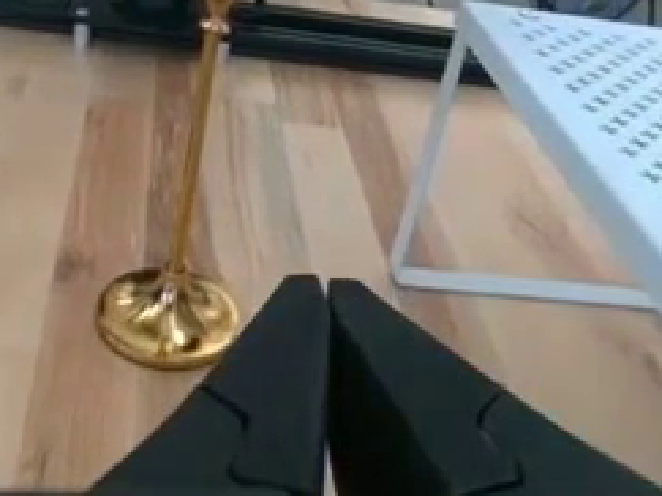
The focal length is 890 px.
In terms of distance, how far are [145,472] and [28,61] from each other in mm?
581

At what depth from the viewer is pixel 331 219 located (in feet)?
1.674

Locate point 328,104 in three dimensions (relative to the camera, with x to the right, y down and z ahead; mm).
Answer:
(-3, -103, 631)

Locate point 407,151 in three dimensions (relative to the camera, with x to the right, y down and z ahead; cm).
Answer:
(5.0, -6.6, 60.1)

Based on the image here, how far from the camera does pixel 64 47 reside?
61.5 cm

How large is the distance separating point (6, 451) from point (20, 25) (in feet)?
1.314

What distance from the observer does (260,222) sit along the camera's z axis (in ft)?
1.612

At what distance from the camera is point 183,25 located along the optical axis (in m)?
0.648

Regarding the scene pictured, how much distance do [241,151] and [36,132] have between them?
126 mm

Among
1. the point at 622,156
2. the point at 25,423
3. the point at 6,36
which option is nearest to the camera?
the point at 622,156

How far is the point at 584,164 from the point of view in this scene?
288mm

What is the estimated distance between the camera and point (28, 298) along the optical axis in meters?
0.398

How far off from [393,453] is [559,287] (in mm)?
442

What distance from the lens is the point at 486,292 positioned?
1.582 feet

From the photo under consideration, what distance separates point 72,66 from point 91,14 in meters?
0.057

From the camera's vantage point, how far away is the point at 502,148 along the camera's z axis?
0.635m

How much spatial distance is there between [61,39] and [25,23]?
0.033m

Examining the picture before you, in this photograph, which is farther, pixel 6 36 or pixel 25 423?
pixel 6 36

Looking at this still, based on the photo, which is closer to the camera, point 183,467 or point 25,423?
point 183,467

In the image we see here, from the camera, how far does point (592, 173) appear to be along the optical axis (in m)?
0.282

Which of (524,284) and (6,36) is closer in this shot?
(524,284)

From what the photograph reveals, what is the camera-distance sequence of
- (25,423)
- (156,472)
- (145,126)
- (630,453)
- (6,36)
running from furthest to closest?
(6,36) → (145,126) → (630,453) → (25,423) → (156,472)

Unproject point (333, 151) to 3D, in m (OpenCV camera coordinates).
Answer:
(0.000, -0.064, 0.579)
